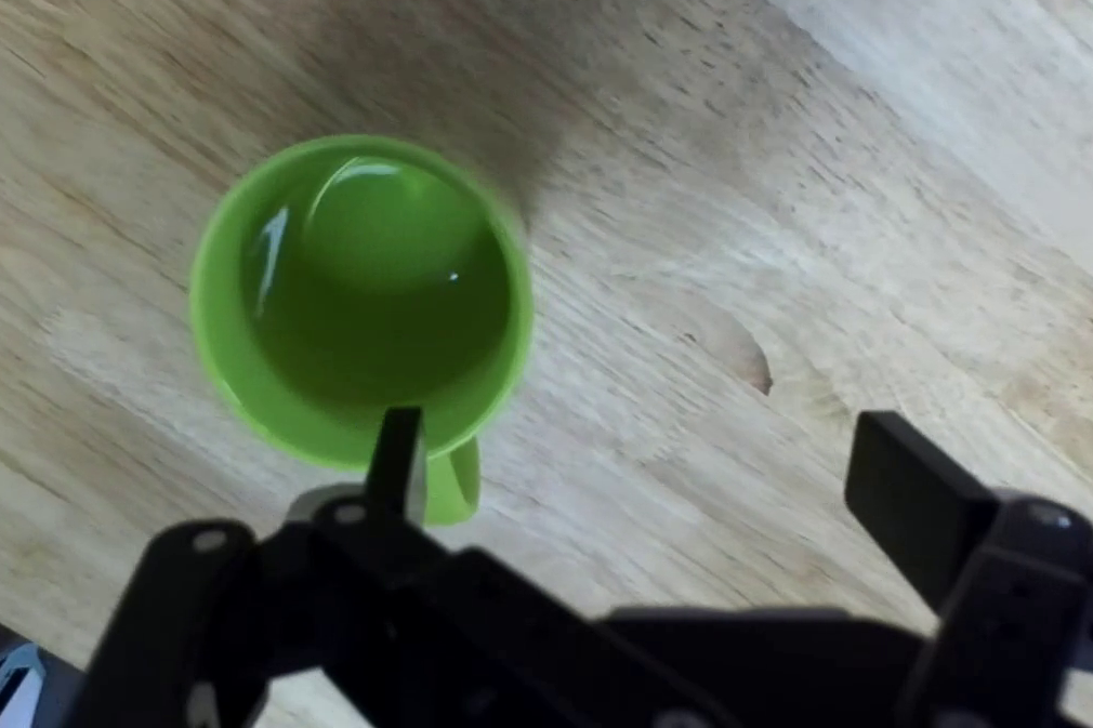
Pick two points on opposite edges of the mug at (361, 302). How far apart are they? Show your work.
Physical size ≈ 8.3 cm
Endpoints: (208, 225), (517, 382)
Apparent size = √((517 − 208)² + (382 − 225)²) = 347 px
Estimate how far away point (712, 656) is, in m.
0.089
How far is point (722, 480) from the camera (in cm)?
31.0
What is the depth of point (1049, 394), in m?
0.295
